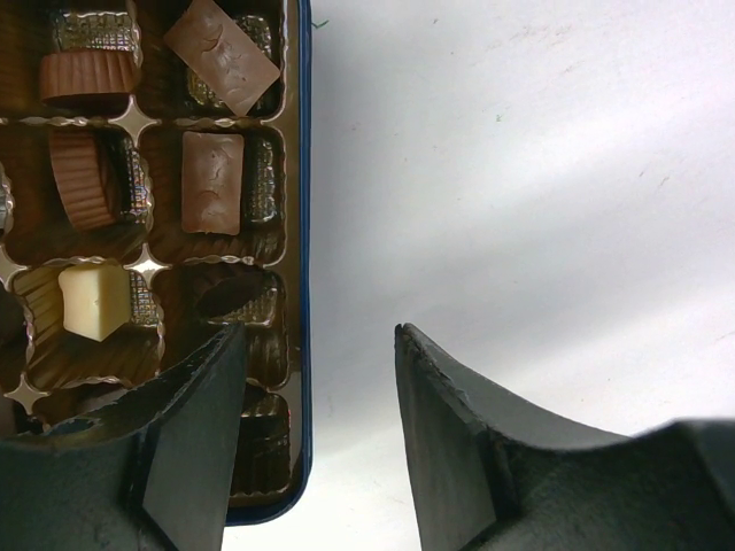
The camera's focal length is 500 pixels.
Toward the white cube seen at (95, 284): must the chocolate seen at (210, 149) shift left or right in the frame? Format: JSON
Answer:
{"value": "left"}
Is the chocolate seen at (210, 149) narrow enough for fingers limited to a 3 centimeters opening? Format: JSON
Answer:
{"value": true}
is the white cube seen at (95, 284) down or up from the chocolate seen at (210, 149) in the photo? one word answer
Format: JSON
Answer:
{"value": "down"}
